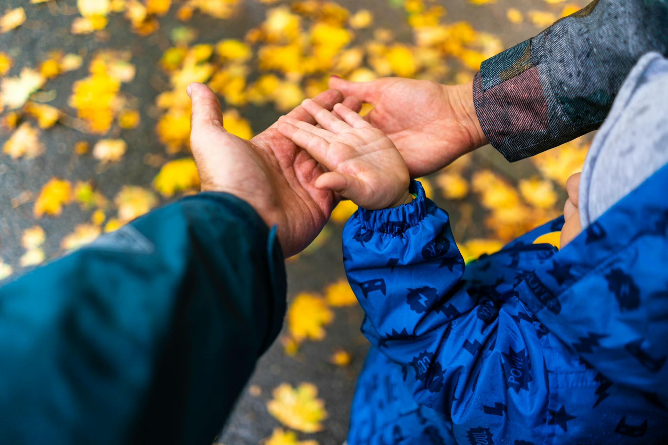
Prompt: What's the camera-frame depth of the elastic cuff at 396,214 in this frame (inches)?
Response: From where the picture was taken, the elastic cuff at 396,214 is about 17.6 inches away.

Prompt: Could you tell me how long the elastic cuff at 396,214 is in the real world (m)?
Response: Lengthwise, the elastic cuff at 396,214 comes in at around 0.060 metres.

